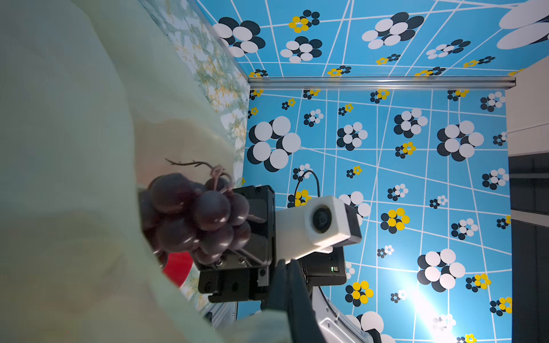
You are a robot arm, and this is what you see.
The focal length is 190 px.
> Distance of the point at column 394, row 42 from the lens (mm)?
Looks like 544 mm.
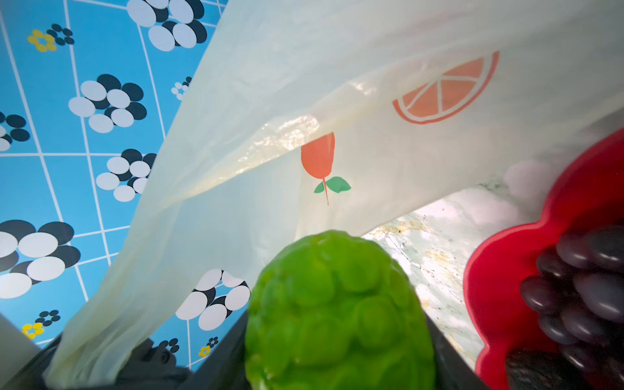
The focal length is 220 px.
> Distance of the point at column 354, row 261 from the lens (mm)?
Looks like 69 mm.
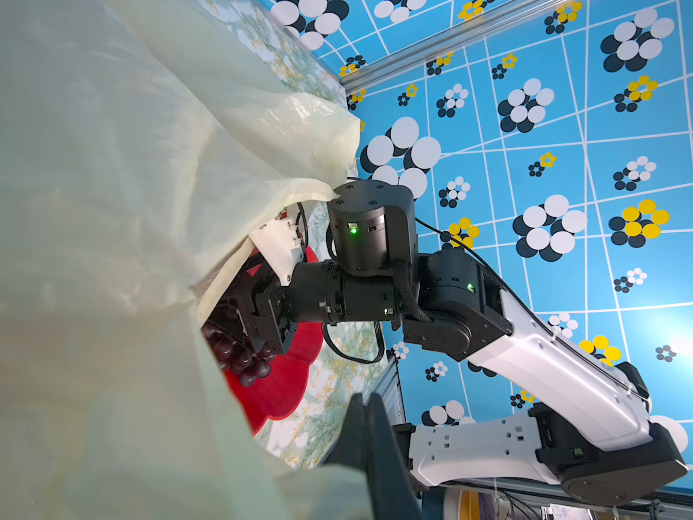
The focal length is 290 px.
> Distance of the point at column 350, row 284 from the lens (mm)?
Looks like 260 mm.
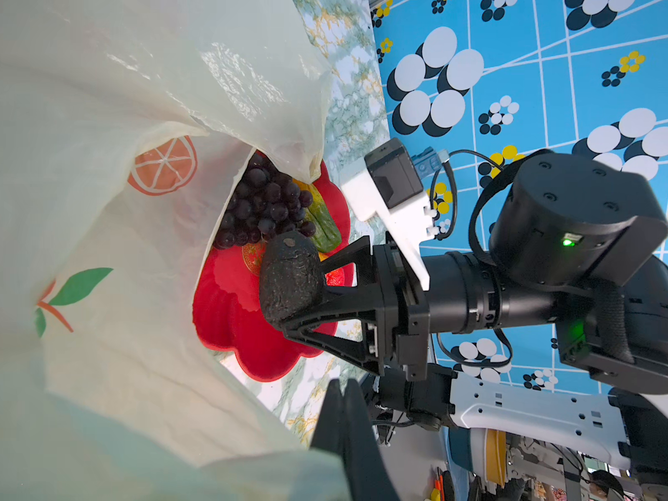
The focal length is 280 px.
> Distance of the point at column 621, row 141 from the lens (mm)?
Looks like 492 mm.
